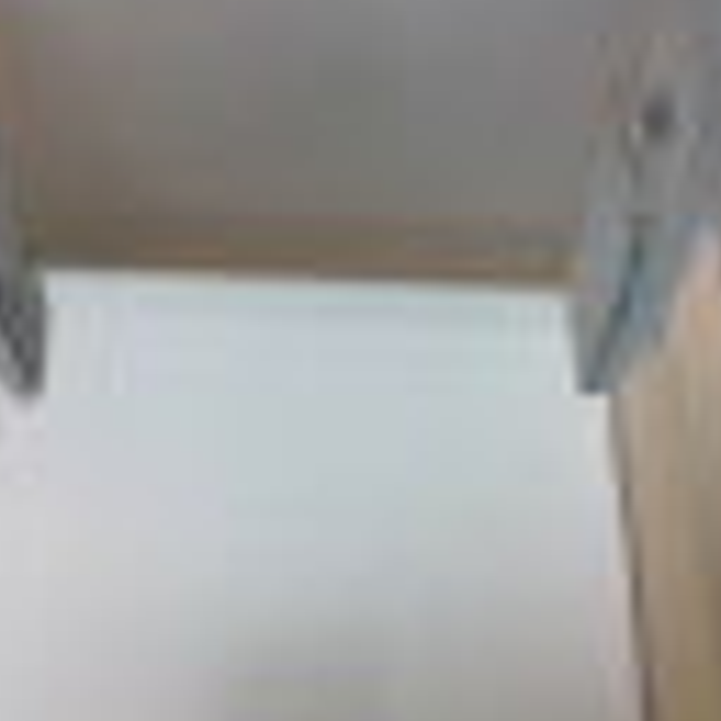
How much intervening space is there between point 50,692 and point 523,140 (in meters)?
0.273

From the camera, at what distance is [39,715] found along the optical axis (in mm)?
290

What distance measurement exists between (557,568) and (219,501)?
3.67 inches

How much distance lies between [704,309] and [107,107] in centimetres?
25.5

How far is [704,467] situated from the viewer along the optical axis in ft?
0.864

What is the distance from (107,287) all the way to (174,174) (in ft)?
0.361

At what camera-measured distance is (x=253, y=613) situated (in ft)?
1.008

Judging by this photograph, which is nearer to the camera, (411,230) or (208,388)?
(208,388)

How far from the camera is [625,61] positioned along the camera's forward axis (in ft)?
1.417

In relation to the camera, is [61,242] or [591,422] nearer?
[591,422]

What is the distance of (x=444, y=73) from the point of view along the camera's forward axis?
43.7 cm

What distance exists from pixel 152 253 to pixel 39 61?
0.321 ft

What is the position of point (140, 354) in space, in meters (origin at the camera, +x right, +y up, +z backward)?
(-0.067, 0.002, -0.361)

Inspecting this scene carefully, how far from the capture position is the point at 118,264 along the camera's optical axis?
0.509 meters

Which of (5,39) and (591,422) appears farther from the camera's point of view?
(5,39)

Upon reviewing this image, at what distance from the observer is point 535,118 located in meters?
0.450

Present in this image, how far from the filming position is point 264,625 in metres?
0.305

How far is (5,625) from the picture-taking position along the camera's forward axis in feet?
0.999

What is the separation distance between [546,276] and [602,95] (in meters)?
0.090

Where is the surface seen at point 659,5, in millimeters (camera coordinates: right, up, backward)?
(104, 125, -415)

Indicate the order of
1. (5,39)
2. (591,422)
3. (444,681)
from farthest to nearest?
(5,39) > (591,422) > (444,681)

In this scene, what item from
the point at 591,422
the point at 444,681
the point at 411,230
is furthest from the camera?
the point at 411,230

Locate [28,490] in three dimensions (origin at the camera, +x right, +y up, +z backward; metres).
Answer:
(-0.092, -0.036, -0.330)
